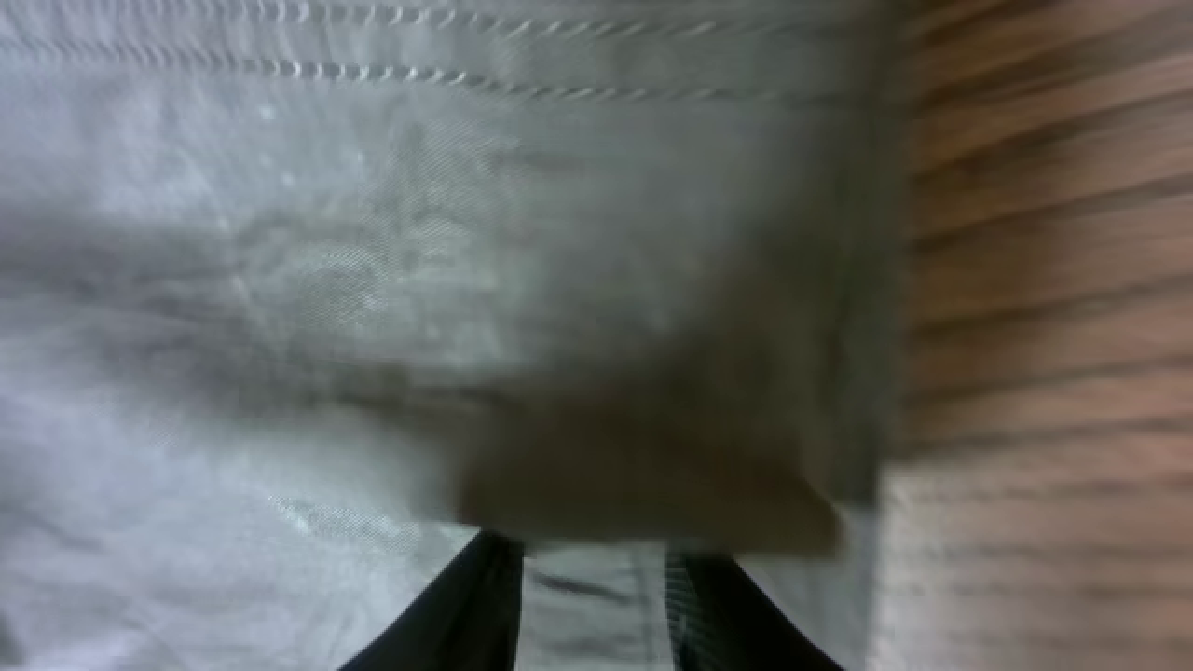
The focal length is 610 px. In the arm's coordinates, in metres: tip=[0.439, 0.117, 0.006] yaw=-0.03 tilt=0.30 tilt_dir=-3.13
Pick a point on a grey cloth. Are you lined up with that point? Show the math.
Grey cloth: at (450, 258)
Going straight down, the gripper lands at: (608, 511)
Gap right in the image ≈ -0.026 m
Gap up in the image ≈ 0.043 m
Image right, in the arm's axes = (cos(yaw), sin(yaw)) = (cos(-0.03), sin(-0.03)) = (1.000, -0.030)
Image up, in the arm's axes = (-sin(yaw), cos(yaw)) = (0.030, 1.000)
Move = gap right × image right + gap up × image up = -0.026 × (1.000, -0.030) + 0.043 × (0.030, 1.000) = (-0.025, 0.044) m
Goal = tip + move = (0.439, 0.117) + (-0.025, 0.044) = (0.414, 0.161) m
Length of the move = √((-0.025)² + 0.044²) = 0.051 m
Lined up (within 0.02 m)? 0.051 ≥ 0.02, so no
